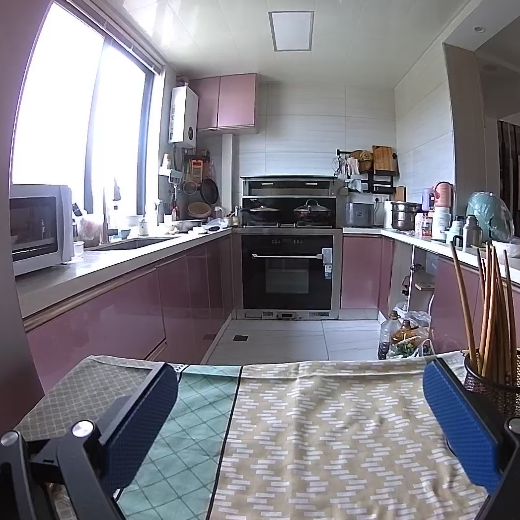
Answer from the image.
Q: Judging by the image, how wide do you think the oven located at <288, 273> is?
A: approx. 0.83 metres
Q: In three-dimensional space, how far apart are the oven located at <288, 273> and the microwave located at <39, 229>?
A: approx. 2.03 metres
Q: which of the microwave located at <39, 229> and the oven located at <288, 273> does the camera see from farther away
A: the oven
